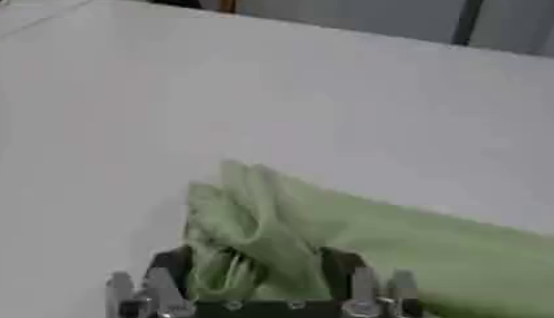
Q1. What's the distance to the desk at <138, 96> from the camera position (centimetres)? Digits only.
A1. 37.9

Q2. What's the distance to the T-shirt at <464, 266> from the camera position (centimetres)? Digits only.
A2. 23.5

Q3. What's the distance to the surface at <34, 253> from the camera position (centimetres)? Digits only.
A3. 21.5

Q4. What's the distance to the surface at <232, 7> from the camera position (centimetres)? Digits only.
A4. 134.3

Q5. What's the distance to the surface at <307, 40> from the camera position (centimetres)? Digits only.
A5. 55.5

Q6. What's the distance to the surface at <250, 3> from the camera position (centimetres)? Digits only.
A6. 187.3

